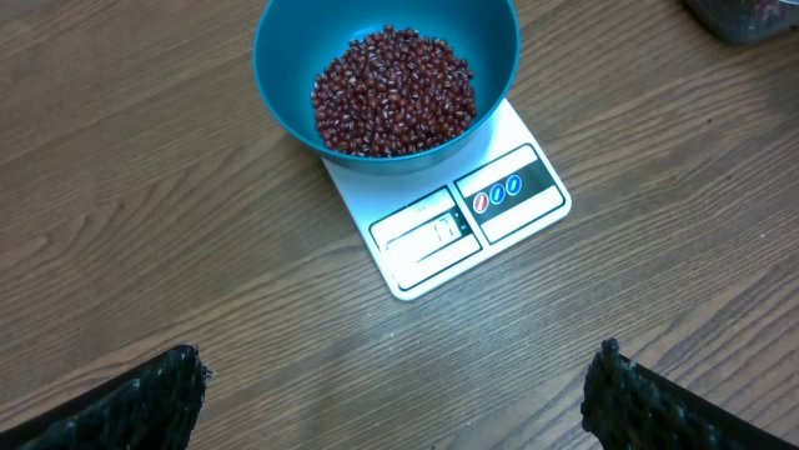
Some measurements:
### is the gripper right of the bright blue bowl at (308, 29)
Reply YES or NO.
YES

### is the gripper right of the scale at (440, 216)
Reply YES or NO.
NO

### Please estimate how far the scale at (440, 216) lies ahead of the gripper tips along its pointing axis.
Something like 20.6 cm.

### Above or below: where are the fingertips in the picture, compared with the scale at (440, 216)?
In the picture, the fingertips are below the scale at (440, 216).

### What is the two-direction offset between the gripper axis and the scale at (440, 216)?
To center the scale at (440, 216) on the tool axis, the gripper moves 3.0 cm to the right and 5.6 cm down.

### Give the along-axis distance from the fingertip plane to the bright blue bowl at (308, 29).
Something like 26.1 cm.

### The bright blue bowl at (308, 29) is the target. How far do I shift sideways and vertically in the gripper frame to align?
Shift 6.8 cm to the left and 7.1 cm up.

